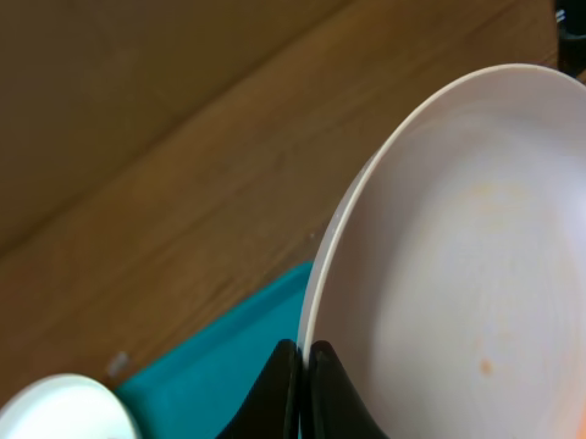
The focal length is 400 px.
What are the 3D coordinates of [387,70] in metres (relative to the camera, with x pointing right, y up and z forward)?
(0.106, 0.168, 0.441)

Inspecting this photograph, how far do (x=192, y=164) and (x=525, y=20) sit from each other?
1.325 ft

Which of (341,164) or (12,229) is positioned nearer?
(341,164)

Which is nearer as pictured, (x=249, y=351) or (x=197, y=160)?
(x=249, y=351)

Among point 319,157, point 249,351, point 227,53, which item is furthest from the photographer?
point 227,53

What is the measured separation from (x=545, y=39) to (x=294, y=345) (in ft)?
1.394

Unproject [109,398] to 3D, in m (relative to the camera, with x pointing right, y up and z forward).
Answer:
(-0.161, -0.157, 0.350)

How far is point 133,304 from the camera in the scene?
1.432 ft

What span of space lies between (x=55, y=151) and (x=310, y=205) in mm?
334

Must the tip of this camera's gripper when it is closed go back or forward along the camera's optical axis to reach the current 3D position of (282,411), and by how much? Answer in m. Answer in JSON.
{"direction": "back", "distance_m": 0.033}

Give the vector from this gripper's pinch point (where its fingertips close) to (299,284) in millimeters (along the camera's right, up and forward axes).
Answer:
(4, -24, 259)

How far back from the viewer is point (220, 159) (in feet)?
1.602

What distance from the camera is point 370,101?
0.431 m

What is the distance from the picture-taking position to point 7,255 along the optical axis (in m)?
0.576

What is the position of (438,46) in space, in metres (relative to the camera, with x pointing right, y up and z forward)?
(0.159, 0.188, 0.425)

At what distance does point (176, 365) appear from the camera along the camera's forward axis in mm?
370

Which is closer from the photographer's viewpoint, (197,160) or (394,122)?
(394,122)

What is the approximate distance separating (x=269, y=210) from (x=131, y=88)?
0.762ft

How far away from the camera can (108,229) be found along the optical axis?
0.514m

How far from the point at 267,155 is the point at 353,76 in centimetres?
13.6

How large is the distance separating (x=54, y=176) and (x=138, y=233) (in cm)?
14.6

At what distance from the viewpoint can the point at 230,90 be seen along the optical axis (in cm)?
53.9

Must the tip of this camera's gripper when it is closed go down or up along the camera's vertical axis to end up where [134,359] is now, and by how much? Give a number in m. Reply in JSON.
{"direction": "down", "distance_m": 0.106}

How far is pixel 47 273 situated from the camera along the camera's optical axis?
1.717 feet

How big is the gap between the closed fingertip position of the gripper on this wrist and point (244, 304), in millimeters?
277

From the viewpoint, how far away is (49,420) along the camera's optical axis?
0.378 metres

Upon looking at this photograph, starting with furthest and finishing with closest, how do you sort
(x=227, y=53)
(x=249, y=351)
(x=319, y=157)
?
(x=227, y=53), (x=319, y=157), (x=249, y=351)
